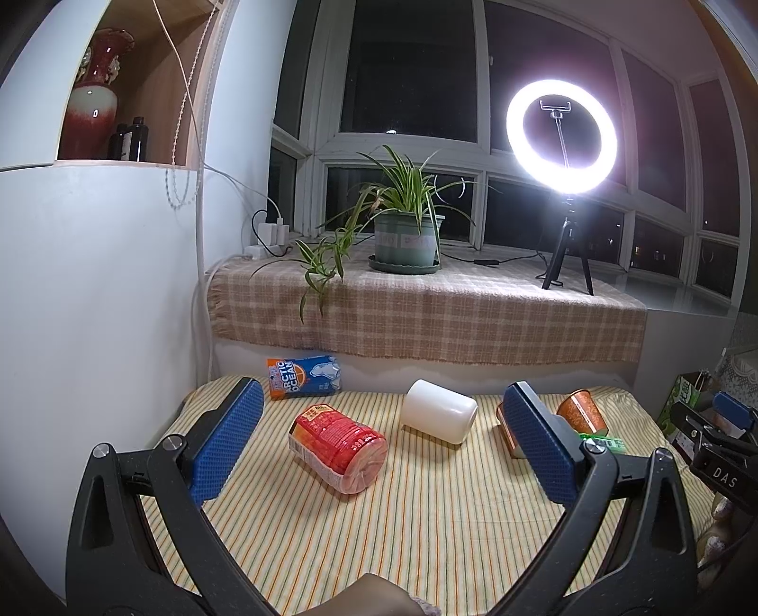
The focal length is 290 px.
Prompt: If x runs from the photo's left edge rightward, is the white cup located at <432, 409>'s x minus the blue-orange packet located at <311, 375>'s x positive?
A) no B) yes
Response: B) yes

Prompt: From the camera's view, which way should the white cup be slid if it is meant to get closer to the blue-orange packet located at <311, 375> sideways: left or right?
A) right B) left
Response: B) left

